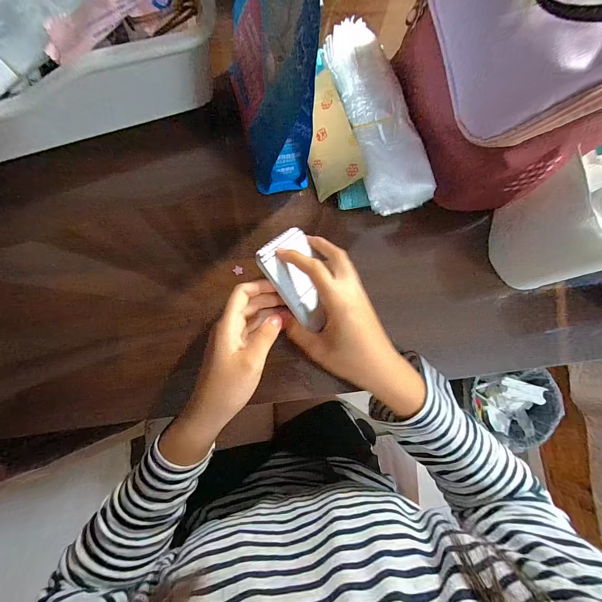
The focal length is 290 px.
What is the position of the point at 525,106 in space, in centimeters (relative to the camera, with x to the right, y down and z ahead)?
(18.2, -15.7, 25.0)

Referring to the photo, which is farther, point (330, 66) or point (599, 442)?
point (599, 442)

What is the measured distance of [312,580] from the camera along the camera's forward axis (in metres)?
0.198

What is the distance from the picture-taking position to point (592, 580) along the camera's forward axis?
0.197m

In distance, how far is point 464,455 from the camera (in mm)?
291

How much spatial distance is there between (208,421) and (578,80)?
386 mm

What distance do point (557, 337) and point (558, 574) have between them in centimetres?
27.3

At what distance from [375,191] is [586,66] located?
16.9 centimetres

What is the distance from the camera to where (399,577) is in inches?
7.67

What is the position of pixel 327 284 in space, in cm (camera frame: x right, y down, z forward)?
(2.3, -1.4, 26.3)

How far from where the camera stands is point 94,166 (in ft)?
1.139

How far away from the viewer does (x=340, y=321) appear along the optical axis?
0.264m

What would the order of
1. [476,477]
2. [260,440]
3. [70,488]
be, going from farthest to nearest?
[70,488] > [260,440] > [476,477]

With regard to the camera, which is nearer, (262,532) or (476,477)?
(262,532)

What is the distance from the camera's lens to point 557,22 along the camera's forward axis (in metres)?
0.234

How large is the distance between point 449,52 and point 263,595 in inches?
18.68

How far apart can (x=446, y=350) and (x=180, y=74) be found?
2.234 ft

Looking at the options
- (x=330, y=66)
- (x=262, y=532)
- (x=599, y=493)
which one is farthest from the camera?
(x=599, y=493)

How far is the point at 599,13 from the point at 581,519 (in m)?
1.410

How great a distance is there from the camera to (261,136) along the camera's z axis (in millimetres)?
318

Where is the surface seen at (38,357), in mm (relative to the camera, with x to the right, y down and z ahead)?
(-453, 98, 478)

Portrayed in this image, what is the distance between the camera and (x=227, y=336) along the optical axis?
24.8 cm

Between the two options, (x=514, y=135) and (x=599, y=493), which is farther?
(x=599, y=493)
